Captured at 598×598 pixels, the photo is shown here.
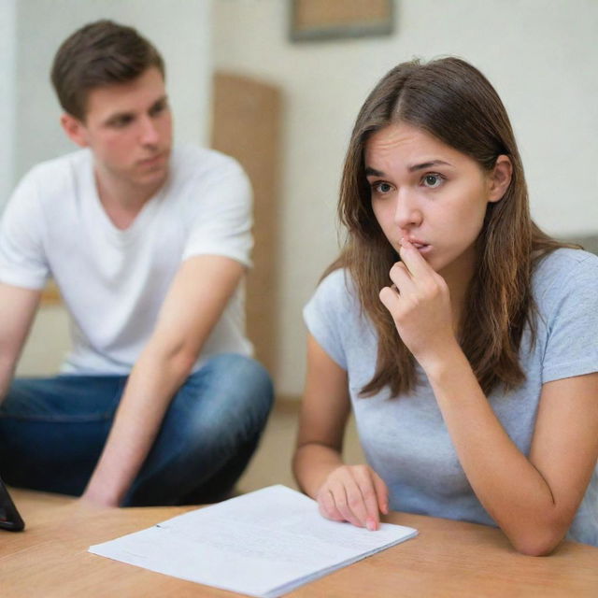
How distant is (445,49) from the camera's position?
2.12 m

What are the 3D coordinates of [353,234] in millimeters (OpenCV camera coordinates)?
(71, -84, 1104)

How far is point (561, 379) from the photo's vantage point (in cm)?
95

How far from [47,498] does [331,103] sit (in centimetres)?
138

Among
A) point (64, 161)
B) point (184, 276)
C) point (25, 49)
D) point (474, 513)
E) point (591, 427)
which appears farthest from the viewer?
point (25, 49)

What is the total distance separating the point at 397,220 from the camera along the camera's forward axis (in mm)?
955

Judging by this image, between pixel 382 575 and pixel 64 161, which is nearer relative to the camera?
pixel 382 575

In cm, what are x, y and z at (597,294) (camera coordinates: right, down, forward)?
(34, 0, 97)

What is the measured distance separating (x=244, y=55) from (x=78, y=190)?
3.18 feet

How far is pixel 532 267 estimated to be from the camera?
3.42 feet

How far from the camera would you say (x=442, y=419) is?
108 centimetres

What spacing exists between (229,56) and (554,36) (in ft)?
3.20

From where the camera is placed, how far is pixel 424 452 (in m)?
1.08

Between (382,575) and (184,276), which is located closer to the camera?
(382,575)

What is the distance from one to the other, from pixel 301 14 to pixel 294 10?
0.02 metres

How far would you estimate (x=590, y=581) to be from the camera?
2.52 ft

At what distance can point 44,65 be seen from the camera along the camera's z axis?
96.3 inches

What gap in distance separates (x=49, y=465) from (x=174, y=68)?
1.39 meters

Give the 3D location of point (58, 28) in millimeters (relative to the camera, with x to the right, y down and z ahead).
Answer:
(-692, -778, 2463)

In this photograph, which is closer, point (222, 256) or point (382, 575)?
point (382, 575)

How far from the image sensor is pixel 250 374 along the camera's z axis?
5.10 ft

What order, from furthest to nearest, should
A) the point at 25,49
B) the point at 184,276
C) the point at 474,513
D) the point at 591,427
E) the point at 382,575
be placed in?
the point at 25,49 → the point at 184,276 → the point at 474,513 → the point at 591,427 → the point at 382,575

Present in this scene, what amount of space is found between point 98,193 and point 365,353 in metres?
0.78
